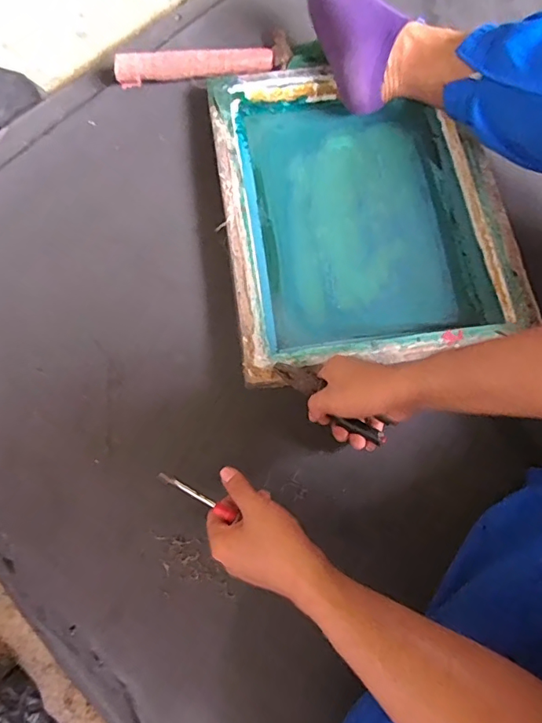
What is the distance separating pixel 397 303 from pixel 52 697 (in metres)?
0.612

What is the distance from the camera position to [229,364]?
606 mm

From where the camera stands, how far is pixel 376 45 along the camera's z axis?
0.647 m

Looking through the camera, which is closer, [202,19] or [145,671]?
[145,671]

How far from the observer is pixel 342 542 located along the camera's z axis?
21.01 inches

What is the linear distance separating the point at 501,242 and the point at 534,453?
26.0cm

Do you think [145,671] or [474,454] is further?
[474,454]

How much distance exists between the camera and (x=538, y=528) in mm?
495

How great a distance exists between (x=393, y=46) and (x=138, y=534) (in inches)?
26.48

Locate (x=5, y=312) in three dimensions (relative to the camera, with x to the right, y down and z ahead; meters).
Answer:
(-0.339, -0.063, 0.628)

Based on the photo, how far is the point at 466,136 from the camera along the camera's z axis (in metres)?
0.677

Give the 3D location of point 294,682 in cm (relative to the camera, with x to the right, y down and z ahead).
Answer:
(2.4, 32.7, 49.0)

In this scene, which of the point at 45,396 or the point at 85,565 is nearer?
the point at 85,565

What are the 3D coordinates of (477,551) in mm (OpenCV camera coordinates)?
(215, 198, 508)

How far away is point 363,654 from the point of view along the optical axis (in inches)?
14.39

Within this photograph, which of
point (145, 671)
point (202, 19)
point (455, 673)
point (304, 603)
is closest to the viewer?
point (455, 673)

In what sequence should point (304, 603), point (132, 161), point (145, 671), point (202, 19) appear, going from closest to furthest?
point (304, 603) < point (145, 671) < point (132, 161) < point (202, 19)

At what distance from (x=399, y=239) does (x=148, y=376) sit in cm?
37.4

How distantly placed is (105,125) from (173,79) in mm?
118

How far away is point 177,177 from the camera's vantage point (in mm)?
690

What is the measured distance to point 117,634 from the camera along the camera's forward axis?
491 mm

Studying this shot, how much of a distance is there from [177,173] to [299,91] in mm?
212

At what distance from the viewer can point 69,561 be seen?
1.674 feet
